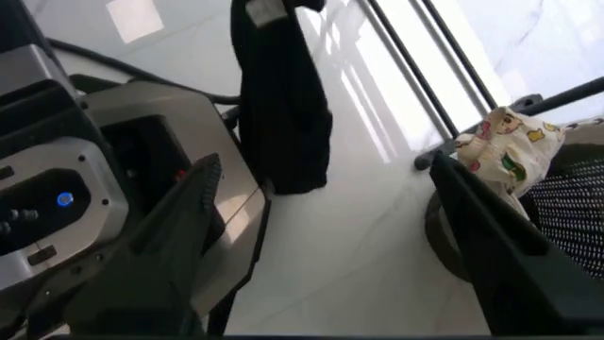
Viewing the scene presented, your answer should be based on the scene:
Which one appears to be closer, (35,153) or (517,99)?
(35,153)

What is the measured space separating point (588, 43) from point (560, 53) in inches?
3.84

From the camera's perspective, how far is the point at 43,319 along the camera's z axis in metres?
0.327

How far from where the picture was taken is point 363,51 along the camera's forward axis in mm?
871

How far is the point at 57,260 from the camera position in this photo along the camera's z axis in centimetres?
33.4

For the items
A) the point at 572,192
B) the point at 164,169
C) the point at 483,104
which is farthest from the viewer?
the point at 483,104

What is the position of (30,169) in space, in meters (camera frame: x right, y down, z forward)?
(-0.308, 0.000, 0.343)

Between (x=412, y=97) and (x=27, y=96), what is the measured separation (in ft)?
2.718

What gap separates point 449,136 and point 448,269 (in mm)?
363

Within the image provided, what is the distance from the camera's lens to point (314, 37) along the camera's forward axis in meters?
0.869

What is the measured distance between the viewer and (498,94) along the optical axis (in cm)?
88.0

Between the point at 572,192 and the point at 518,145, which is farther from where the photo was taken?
the point at 572,192

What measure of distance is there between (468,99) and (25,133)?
3.201 feet

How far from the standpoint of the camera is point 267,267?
0.802 metres

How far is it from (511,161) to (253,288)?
0.650m

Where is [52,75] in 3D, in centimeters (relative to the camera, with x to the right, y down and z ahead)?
(-29.8, -11.3, 36.1)

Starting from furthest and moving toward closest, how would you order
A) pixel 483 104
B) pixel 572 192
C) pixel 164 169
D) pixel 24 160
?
pixel 483 104 → pixel 572 192 → pixel 164 169 → pixel 24 160

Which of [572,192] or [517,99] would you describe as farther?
[517,99]

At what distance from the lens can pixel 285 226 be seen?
0.813m

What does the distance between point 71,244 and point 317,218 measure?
57.0 centimetres

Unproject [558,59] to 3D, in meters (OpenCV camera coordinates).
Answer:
(0.777, -0.332, 0.902)

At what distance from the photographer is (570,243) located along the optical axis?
747 mm

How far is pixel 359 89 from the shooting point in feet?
2.818
